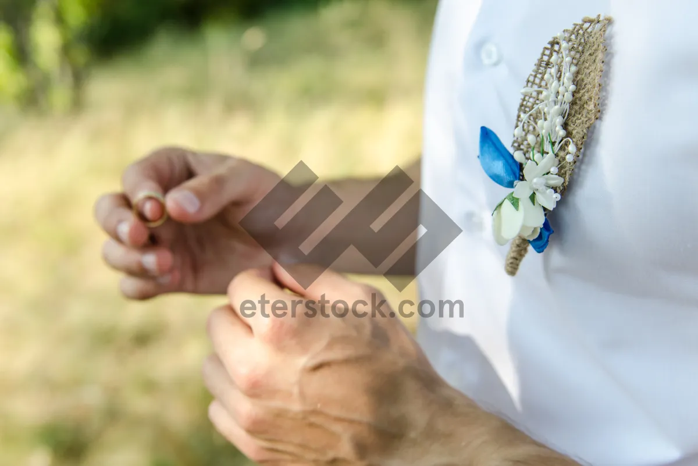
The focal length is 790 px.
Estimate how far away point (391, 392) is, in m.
0.400
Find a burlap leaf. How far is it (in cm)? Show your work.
Pixel: (580, 105)
Opposite edges: (513, 275), (593, 17)
Size in pixels = √((593 − 513)² + (275 − 17)²) = 270 px
Actual size ≈ 12.1 cm
Depth = focal length × actual size / size in pixels = 790 × 12.1 / 270 = 35.4 cm
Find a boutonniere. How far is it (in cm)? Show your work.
Pixel: (545, 137)
Opposite edges: (506, 269), (587, 18)
Size in pixels = √((587 − 506)² + (269 − 18)²) = 264 px
Actual size ≈ 12.2 cm
Depth = focal length × actual size / size in pixels = 790 × 12.2 / 264 = 36.5 cm
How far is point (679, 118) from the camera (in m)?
0.331
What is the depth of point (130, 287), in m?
0.534
